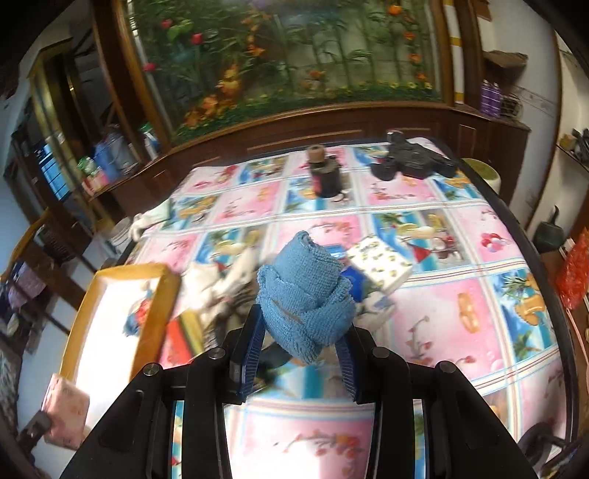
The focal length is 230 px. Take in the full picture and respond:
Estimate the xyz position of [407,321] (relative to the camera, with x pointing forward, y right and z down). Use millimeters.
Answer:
(216, 117, 73)

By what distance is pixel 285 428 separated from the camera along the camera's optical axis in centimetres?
16.7

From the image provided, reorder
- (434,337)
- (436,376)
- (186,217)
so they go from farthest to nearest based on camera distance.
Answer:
(186,217), (434,337), (436,376)

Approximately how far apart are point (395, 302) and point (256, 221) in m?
0.266

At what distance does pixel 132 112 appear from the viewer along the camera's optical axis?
1.018 metres

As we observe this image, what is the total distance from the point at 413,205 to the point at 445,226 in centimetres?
6.9

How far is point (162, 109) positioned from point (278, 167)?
3.955 ft

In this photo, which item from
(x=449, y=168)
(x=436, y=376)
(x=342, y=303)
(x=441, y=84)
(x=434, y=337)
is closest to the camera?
(x=436, y=376)

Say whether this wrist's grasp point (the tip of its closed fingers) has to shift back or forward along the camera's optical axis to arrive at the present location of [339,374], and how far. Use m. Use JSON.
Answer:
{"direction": "forward", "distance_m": 0.067}

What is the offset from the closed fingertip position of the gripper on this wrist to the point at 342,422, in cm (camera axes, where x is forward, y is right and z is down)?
(3.2, 3.9, 11.9)

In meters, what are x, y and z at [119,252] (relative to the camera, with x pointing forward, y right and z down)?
(1.570, -1.608, -0.003)

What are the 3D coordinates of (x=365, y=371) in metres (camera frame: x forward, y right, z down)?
(0.070, 0.024, 0.042)

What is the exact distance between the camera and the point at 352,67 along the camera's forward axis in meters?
0.890

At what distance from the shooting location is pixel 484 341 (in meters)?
0.169

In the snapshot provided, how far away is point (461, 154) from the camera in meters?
0.984

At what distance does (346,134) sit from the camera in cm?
108.4

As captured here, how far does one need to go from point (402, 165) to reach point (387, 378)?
0.424m

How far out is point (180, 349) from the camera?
0.230 metres

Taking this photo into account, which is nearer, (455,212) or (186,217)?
(455,212)

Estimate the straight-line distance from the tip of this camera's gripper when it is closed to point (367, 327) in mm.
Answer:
103

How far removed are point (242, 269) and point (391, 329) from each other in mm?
175

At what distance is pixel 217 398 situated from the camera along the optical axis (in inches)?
2.20

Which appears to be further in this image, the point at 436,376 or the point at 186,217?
the point at 186,217

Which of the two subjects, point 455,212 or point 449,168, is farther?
point 449,168

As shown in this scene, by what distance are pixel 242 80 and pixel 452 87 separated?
1162mm

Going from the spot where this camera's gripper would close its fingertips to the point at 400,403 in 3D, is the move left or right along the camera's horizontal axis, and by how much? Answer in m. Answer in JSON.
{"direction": "right", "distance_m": 0.028}

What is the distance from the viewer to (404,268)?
0.771ft
